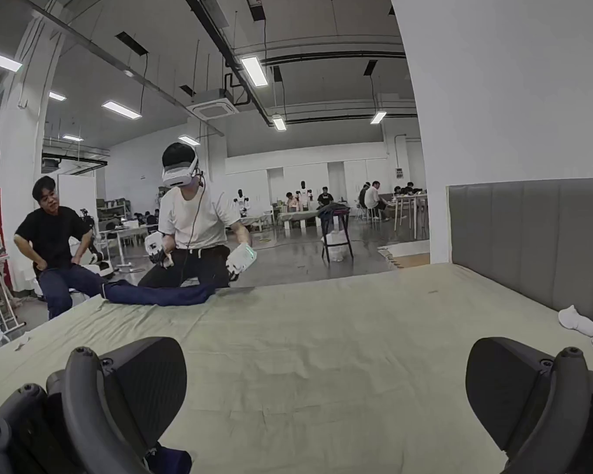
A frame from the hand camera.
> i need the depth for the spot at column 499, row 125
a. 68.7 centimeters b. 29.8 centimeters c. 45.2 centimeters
a.
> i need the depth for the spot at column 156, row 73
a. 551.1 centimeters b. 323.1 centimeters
a.
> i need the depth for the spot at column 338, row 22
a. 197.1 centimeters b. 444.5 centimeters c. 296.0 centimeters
b.
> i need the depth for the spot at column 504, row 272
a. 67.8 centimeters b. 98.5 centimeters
a.
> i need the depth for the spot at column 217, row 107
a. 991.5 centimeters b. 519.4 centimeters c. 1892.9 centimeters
b.
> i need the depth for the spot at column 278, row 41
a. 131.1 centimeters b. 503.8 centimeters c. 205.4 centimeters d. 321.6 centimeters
b.
